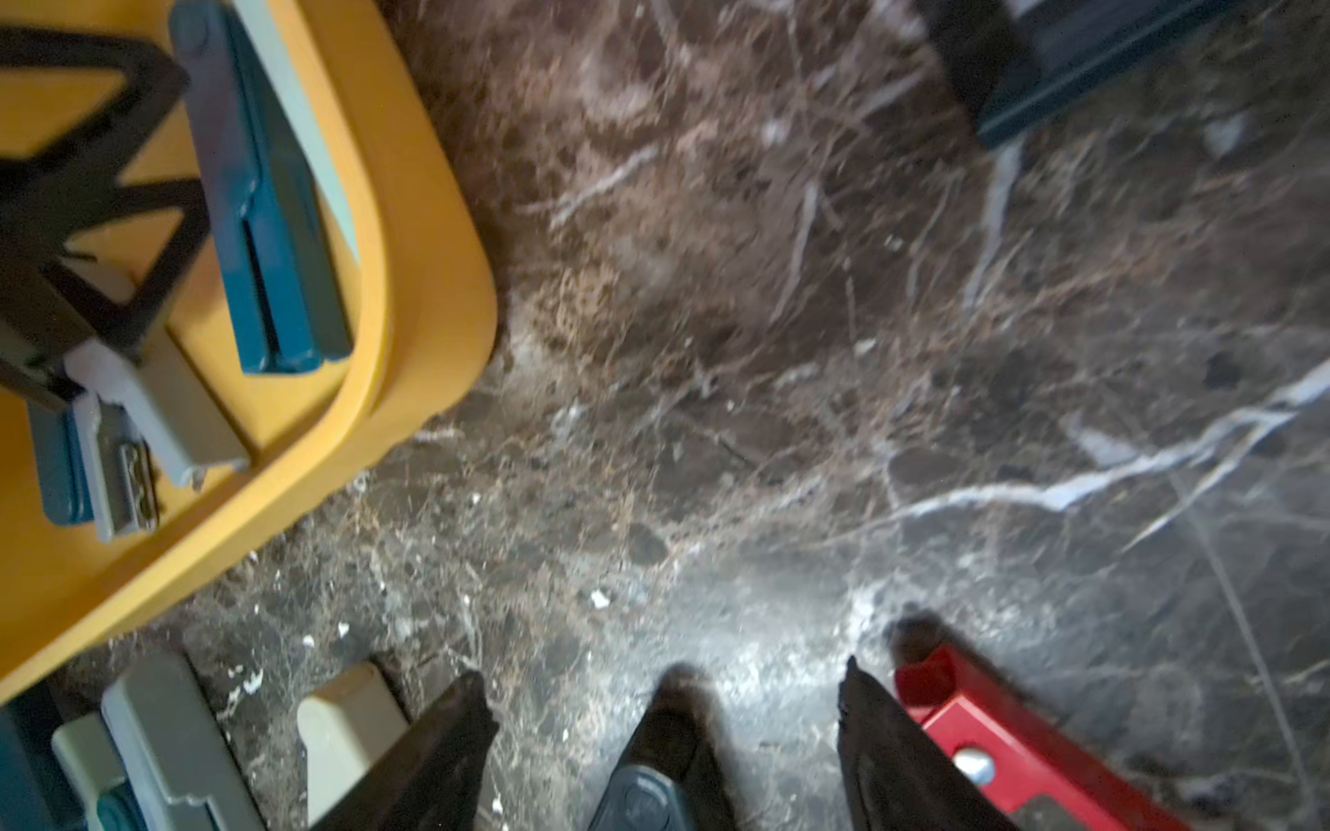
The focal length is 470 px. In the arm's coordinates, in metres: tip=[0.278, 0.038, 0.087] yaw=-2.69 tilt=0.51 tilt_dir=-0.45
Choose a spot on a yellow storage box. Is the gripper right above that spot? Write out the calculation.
Yellow storage box: at (348, 431)
Spot straight below the gripper: (732, 561)
Offset right in the picture ≈ -0.090 m
Offset up in the picture ≈ 0.047 m
Picture right, in the arm's axes = (cos(yaw), sin(yaw)) = (cos(-2.69), sin(-2.69)) = (-0.900, -0.436)
Picture up, in the arm's axes = (-sin(yaw), cos(yaw)) = (0.436, -0.900)
Move = offset right · picture right + offset up · picture up = -0.090 · (-0.900, -0.436) + 0.047 · (0.436, -0.900) = (0.101, -0.003) m
New position = tip + move = (0.278, 0.038) + (0.101, -0.003) = (0.379, 0.035) m
Length of the move = √(0.101² + (-0.003)²) = 0.101 m
Lined up (within 0.02 m)? 0.101 ≥ 0.02, so no
